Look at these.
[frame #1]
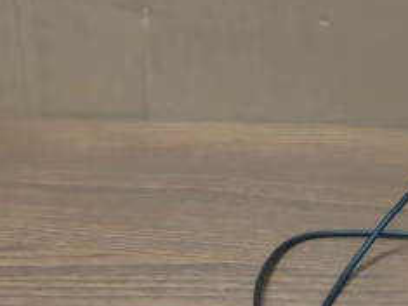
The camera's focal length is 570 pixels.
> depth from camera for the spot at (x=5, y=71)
0.658 m.
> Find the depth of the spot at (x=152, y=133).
0.616 m.
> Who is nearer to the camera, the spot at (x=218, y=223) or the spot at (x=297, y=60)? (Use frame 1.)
The spot at (x=218, y=223).
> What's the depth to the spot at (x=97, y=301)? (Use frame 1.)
0.380 m.
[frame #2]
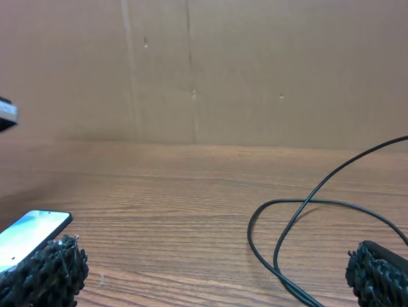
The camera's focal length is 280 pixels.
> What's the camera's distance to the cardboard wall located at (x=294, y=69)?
0.544 m.
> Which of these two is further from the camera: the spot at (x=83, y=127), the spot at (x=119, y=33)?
The spot at (x=83, y=127).
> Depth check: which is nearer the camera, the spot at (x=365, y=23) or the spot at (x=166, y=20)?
The spot at (x=365, y=23).
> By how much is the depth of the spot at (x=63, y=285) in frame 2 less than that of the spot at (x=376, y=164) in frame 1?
0.454 m.
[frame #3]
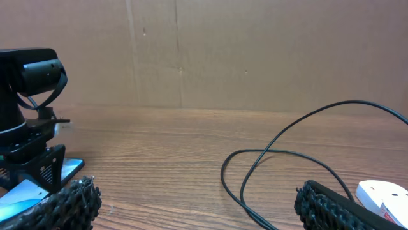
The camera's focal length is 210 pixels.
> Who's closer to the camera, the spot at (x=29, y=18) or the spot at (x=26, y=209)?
The spot at (x=26, y=209).
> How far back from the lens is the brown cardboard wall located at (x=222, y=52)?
0.570 m.
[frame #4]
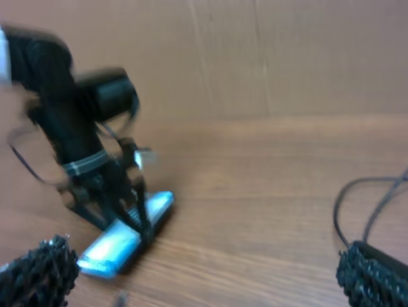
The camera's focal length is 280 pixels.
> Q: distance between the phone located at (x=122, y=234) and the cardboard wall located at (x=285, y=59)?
0.451 m.
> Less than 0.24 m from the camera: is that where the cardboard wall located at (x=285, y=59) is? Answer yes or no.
No.
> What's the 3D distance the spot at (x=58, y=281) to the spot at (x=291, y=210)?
0.360 m.
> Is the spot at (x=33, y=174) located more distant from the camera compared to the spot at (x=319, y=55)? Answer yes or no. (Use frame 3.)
No.
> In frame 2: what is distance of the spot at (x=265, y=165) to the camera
0.543 m.
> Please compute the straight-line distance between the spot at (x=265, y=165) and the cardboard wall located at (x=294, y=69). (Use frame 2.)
0.201 m.
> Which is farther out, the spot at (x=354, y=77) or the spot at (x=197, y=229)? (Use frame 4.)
The spot at (x=354, y=77).
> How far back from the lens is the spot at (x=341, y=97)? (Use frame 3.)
0.565 m.
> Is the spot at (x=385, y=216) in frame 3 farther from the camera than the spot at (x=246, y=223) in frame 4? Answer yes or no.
No.
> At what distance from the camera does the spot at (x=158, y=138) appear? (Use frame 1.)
0.606 m.
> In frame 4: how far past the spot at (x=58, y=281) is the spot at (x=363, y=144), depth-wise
0.392 m.
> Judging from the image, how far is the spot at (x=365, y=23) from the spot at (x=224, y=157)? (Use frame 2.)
0.367 m.
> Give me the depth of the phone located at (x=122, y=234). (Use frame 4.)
0.385 m.
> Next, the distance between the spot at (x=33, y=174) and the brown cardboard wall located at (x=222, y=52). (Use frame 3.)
0.482 m.
